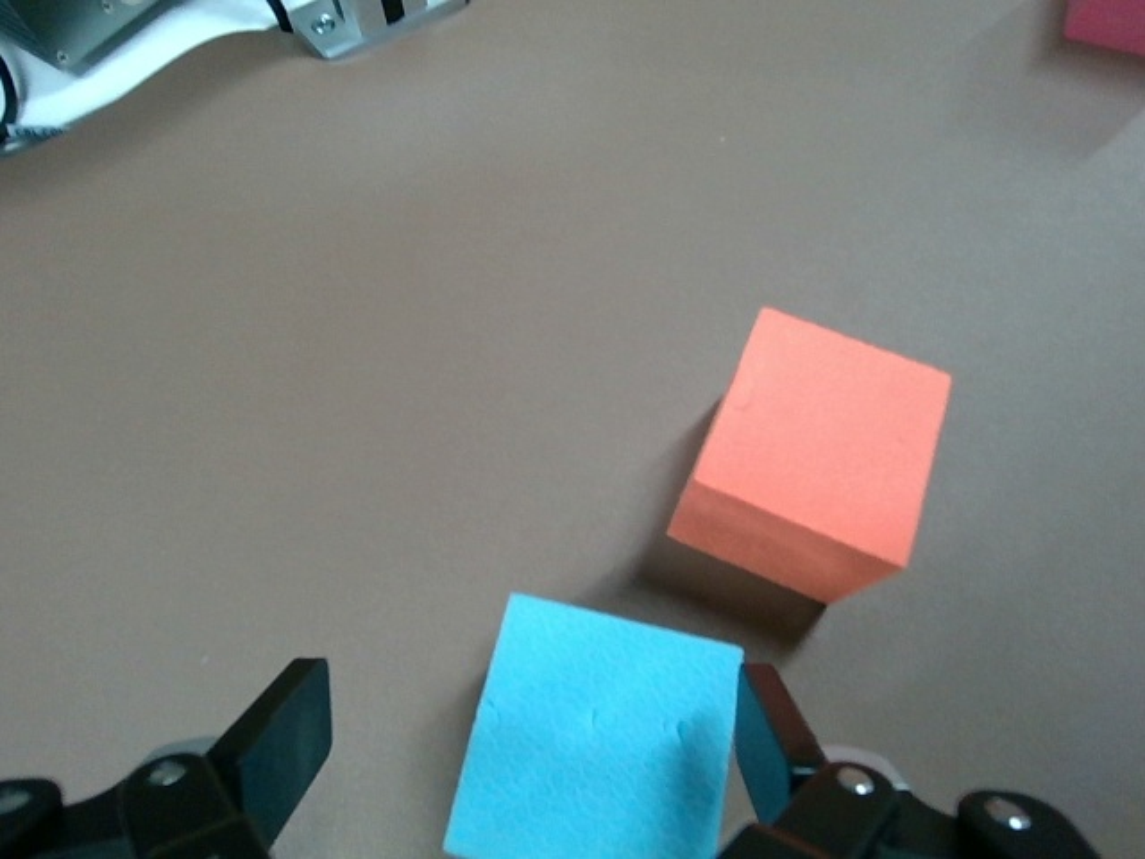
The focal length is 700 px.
Operator: Suppose the image were accidentally flipped horizontally. Would the orange block at 805,491 then show up to the left or right of the light blue block at 598,759?
Robot: left
Operator: If columns are counted from the image's right edge, is the orange block at 805,491's column number minus the light blue block at 598,759's negative or positive?
Robot: negative
